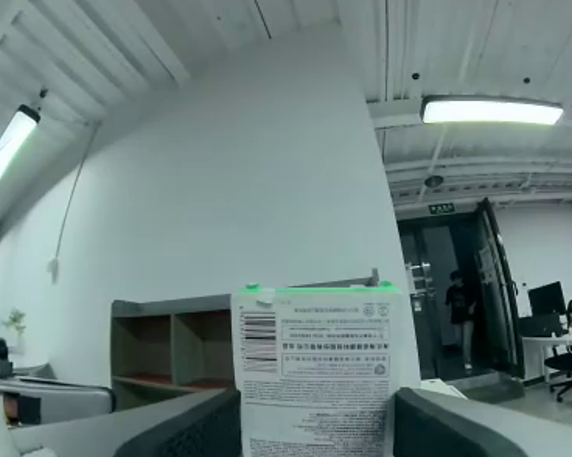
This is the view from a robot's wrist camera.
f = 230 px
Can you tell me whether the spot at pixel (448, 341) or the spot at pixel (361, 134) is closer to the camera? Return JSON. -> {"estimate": "spot at pixel (361, 134)"}
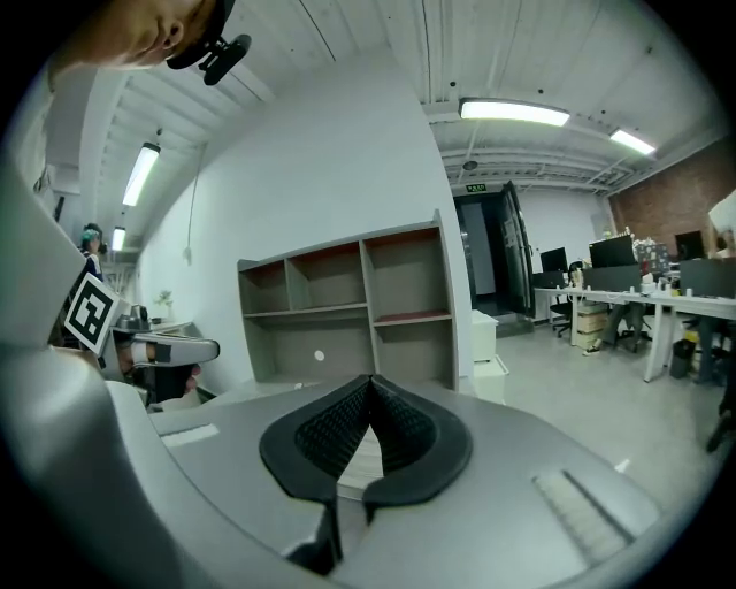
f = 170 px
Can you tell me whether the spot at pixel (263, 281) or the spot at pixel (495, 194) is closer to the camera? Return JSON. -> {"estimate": "spot at pixel (263, 281)"}
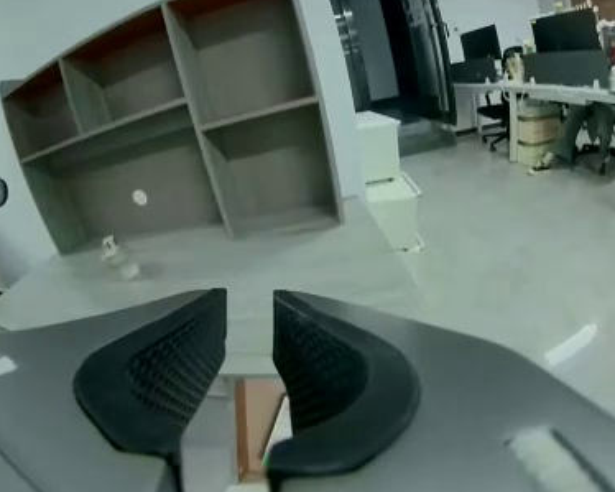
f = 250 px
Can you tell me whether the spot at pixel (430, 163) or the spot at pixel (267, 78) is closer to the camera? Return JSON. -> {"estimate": "spot at pixel (267, 78)"}
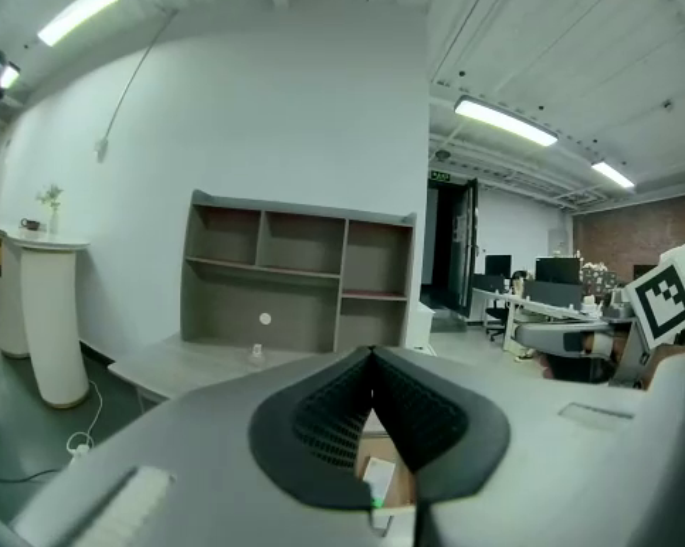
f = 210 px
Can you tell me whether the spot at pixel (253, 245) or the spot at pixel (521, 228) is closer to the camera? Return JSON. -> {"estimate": "spot at pixel (253, 245)"}
